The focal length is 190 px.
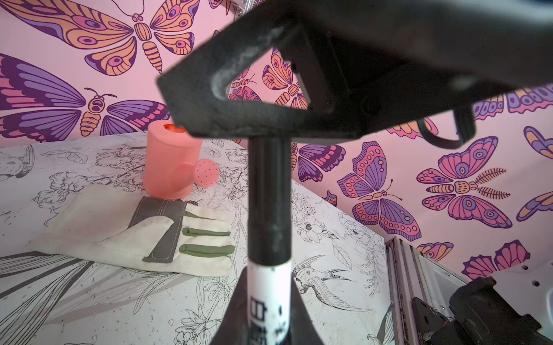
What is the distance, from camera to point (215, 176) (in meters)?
0.310

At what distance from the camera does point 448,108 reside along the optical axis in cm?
6.1

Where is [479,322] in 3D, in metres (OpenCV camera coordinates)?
(0.283, 0.190, 0.257)

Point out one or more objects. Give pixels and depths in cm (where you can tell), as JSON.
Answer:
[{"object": "black pen cap", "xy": [269, 194]}, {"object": "white-barrelled pen", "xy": [268, 287], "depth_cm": 5.7}, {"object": "white-green glove", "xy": [134, 233], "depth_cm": 28.9}, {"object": "pink watering can", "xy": [170, 167], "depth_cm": 34.8}]

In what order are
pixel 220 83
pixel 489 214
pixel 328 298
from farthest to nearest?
pixel 489 214
pixel 328 298
pixel 220 83

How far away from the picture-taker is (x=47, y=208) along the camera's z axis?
11.11 inches

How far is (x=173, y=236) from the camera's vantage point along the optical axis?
311 millimetres

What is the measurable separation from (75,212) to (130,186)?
9.6 centimetres

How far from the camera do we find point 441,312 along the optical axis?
0.400m

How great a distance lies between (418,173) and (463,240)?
0.646 ft

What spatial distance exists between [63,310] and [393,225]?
0.708 m

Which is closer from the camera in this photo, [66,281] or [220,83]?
[220,83]

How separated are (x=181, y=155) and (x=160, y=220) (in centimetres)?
10.8

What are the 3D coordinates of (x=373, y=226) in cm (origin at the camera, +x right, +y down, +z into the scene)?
(34.0, 17.0, 60.8)

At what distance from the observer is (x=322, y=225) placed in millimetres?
502

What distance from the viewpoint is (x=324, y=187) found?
2.144 ft

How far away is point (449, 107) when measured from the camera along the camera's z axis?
6.1 centimetres

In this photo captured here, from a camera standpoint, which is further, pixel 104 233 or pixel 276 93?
pixel 276 93
